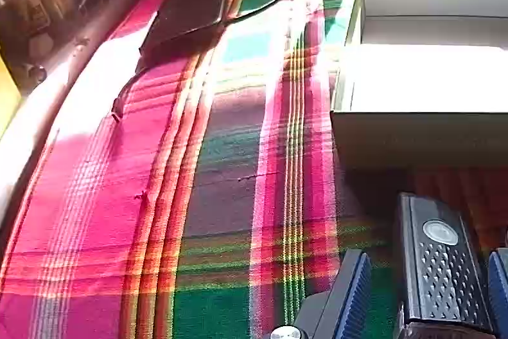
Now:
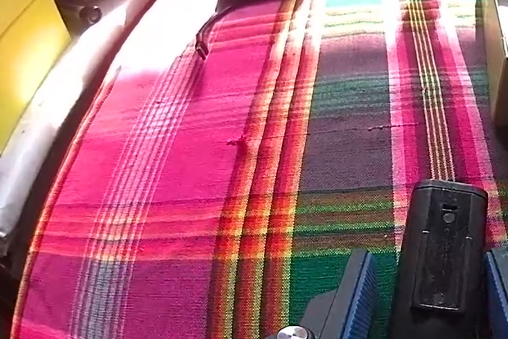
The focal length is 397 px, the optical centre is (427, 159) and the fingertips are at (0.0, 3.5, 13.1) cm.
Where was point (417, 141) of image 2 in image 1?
[276, 188]
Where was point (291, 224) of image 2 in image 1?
[175, 264]
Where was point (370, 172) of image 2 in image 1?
[235, 218]
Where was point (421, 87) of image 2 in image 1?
[286, 137]
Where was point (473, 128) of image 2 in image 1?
[325, 172]
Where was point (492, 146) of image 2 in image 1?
[339, 189]
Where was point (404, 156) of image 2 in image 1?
[263, 203]
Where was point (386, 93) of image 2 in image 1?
[257, 145]
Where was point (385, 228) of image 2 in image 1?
[241, 266]
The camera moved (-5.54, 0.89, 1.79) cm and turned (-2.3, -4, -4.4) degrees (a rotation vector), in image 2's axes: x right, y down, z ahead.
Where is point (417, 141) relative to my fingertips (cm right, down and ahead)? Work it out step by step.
Same point in image 1: (276, 188)
Lens distortion: too large to triangulate
Estimated depth ≈ 16.5 cm
Right of the camera = (x - centre x) · depth / focal length = (417 - 427) · 16.5 / 397 = -0.4 cm
Down from the camera = (y - centre y) · depth / focal length = (141 - 159) · 16.5 / 397 = -0.7 cm
From the fingertips = (right, down, depth) - fingertips = (-0.4, -0.7, 16.5) - (0.0, 3.5, 13.1) = (-0.4, -4.2, 3.4) cm
Between the fingers? no
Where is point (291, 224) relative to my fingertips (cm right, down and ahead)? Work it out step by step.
Same point in image 1: (175, 264)
Lens distortion: too large to triangulate
Estimated depth ≈ 13.9 cm
Right of the camera ≈ -5.0 cm
Down from the camera ≈ 2.4 cm
From the fingertips = (right, down, depth) - fingertips = (-5.0, 2.4, 13.9) - (0.0, 3.5, 13.1) = (-5.0, -1.1, 0.8) cm
Between the fingers? no
